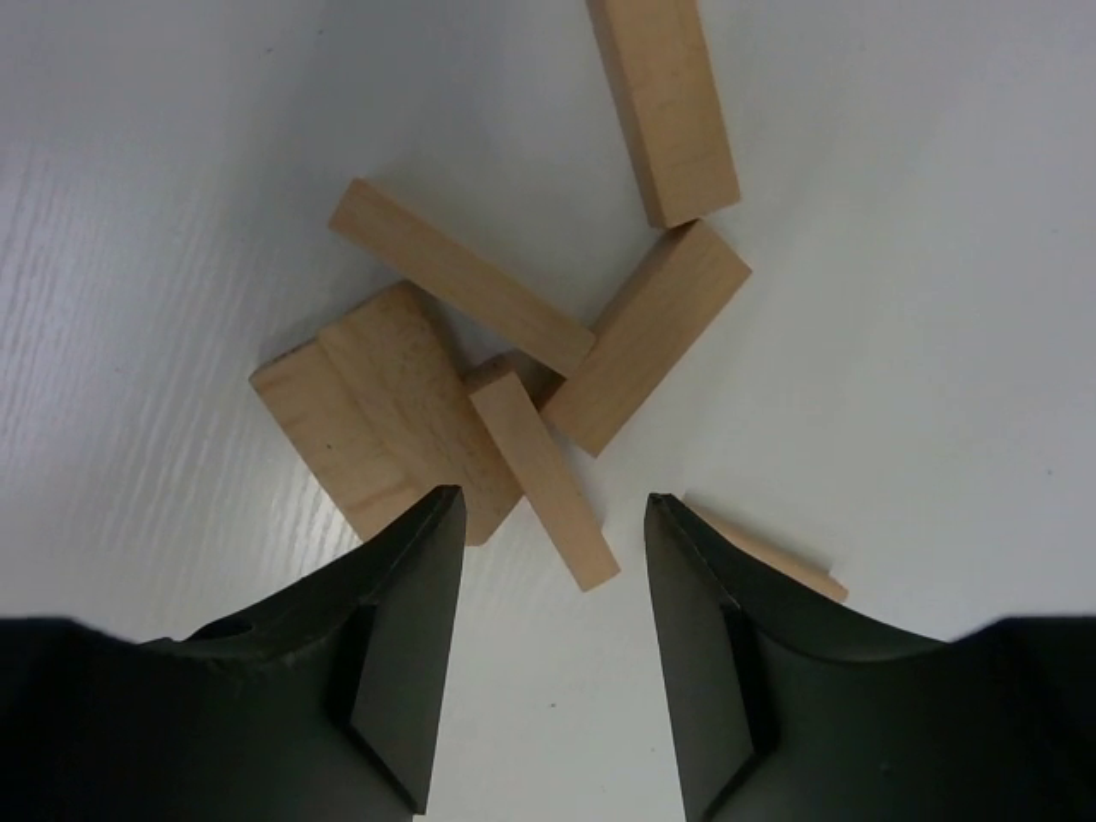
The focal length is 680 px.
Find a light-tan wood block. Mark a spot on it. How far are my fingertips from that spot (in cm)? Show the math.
Where the fingertips would meet: at (547, 517), depth ≈ 14.9 cm
Light-tan wood block: at (653, 43), depth ≈ 17.5 cm
Forward = object depth - fingertip depth = 17.5 - 14.9 = 2.6 cm
Right of the fingertips ≈ 2.7 cm
Down from the fingertips ≈ -12.0 cm
Straight-line distance = √(forward² + right² + down²) = √(2.6² + 2.7² + (-12.0)²) = 12.6 cm
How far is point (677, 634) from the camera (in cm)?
10.9
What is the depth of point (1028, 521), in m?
0.276
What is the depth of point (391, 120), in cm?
18.0
